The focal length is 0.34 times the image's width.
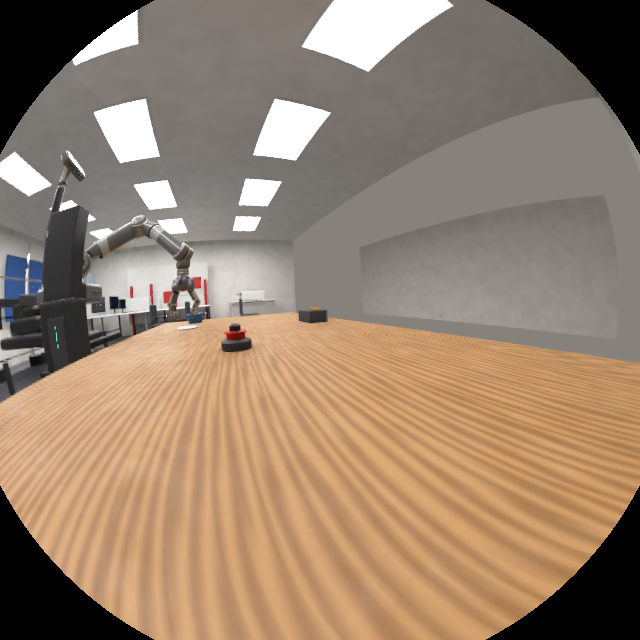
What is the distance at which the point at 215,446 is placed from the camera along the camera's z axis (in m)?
0.129

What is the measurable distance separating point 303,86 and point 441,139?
6.831 ft

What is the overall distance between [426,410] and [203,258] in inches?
323.46

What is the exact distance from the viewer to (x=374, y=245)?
8972mm

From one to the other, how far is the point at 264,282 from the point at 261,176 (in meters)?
4.854

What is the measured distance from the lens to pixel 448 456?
0.105 m

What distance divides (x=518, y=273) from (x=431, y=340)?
6005 millimetres

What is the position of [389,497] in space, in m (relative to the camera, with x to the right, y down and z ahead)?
(0.037, 0.093, 0.083)

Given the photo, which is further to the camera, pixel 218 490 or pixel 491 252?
pixel 491 252

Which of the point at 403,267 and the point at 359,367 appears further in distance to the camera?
the point at 403,267

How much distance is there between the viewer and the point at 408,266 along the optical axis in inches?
291.63

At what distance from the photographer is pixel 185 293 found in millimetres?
6307

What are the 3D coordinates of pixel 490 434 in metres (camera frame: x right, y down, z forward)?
(0.129, 0.086, 0.112)

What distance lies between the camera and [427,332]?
0.542m

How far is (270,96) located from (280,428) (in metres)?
2.916

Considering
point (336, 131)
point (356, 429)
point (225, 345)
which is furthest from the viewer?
point (336, 131)

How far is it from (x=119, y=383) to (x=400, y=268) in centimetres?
854.9

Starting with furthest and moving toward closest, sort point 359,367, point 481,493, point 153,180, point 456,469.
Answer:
1. point 153,180
2. point 359,367
3. point 456,469
4. point 481,493

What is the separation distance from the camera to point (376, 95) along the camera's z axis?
144.1cm

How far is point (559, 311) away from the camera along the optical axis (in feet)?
9.311

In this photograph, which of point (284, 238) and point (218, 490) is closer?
point (218, 490)

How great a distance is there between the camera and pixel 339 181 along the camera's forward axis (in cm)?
370.7

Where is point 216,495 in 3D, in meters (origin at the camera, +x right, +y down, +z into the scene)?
(-0.058, 0.098, 0.083)
